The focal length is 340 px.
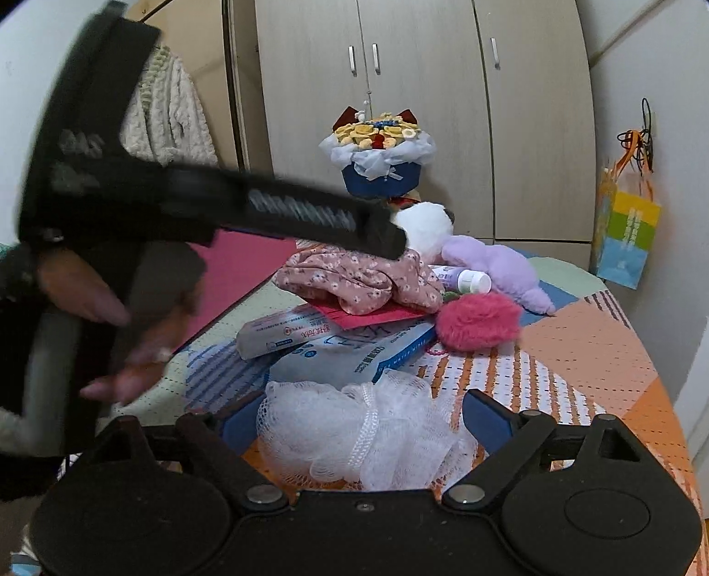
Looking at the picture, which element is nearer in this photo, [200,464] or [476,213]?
[200,464]

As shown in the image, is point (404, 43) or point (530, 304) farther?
point (404, 43)

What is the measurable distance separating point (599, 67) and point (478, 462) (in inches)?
46.57

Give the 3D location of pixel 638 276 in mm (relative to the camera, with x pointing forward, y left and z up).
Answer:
(531, -585, 38)

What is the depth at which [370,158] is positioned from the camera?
73.6 cm

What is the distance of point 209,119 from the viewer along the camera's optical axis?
1.169 metres

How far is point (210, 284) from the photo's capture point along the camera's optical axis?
0.315 meters

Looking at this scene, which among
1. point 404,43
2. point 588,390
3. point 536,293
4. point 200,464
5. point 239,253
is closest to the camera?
point 200,464

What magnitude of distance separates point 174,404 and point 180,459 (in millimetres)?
169

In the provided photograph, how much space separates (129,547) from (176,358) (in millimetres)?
268

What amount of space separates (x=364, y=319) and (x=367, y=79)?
95.8cm

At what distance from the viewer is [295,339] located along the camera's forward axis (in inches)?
9.53

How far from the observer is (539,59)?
0.746 metres

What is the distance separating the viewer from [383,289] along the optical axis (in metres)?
0.218

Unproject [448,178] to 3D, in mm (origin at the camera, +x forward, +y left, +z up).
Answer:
(977, -282, 336)

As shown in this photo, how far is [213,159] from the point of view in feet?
3.685

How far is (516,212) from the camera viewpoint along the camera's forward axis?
3.153 ft

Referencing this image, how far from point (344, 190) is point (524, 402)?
0.976 m

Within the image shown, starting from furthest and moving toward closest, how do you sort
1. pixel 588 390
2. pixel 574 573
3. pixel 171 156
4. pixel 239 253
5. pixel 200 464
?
pixel 171 156
pixel 239 253
pixel 588 390
pixel 200 464
pixel 574 573

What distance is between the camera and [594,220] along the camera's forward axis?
2.937 ft

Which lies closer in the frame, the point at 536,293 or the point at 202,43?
the point at 536,293

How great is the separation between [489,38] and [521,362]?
1.012 meters

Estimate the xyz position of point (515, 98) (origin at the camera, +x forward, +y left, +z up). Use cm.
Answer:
(82.1, -46.7, 57.3)
